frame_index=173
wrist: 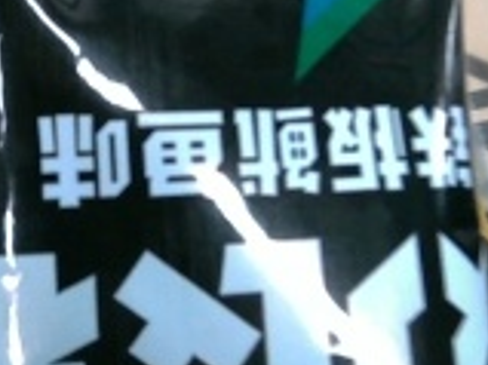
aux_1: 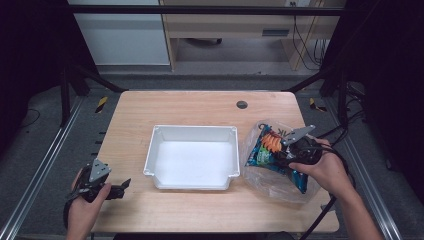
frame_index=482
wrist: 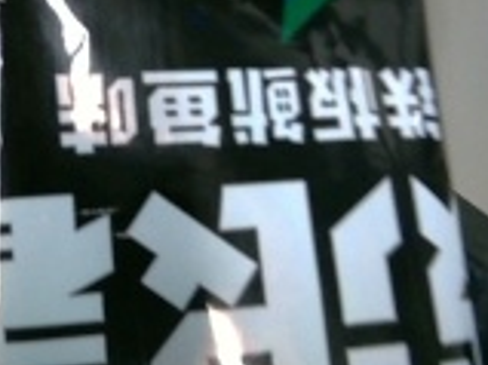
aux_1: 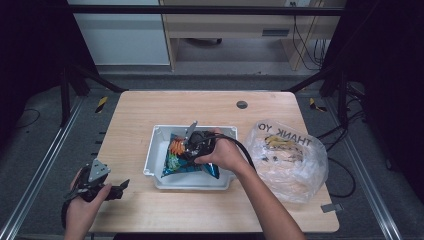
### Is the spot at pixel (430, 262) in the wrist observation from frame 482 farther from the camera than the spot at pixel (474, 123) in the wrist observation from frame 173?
No.

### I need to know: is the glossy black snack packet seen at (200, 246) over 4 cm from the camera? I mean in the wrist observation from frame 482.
Yes.

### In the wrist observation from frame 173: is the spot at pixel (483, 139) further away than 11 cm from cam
Yes.

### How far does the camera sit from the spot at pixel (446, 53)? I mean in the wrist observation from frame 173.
7.0 cm.

